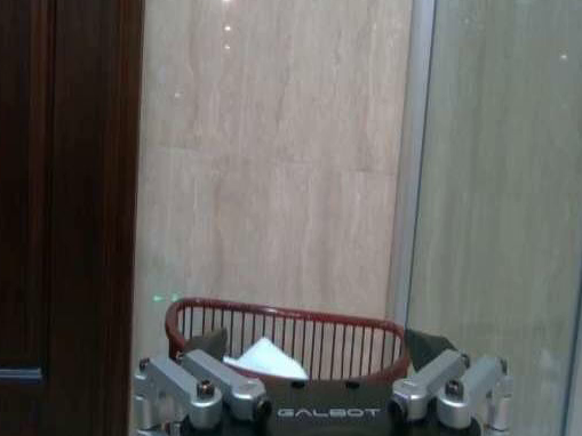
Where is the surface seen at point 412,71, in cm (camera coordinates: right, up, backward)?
(22.6, 20.5, -68.1)

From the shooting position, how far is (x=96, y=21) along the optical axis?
710mm

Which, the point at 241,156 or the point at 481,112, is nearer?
the point at 481,112

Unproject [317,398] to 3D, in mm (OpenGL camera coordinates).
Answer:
(9, -48, -130)

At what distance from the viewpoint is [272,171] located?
0.671 meters

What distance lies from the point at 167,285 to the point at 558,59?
61.6cm

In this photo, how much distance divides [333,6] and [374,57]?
10.3cm

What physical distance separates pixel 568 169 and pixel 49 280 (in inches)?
33.68

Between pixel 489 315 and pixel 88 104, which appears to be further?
pixel 88 104

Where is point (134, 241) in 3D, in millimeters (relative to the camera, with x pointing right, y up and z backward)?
(-269, -31, -639)

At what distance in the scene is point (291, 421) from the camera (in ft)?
0.397

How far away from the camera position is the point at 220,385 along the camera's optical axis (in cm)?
13.2

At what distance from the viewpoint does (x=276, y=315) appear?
60.9cm

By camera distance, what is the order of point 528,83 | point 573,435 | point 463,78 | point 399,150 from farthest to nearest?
point 399,150 > point 463,78 > point 528,83 > point 573,435

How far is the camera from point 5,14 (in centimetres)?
68.7

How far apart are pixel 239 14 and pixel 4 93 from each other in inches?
18.13

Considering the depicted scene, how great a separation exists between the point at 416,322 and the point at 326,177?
0.253 metres

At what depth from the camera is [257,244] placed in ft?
2.209

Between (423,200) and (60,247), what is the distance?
700 millimetres

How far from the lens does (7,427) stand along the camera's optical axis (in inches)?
28.82

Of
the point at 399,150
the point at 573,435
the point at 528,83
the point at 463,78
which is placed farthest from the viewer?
the point at 399,150

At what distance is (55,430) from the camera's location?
74.3cm
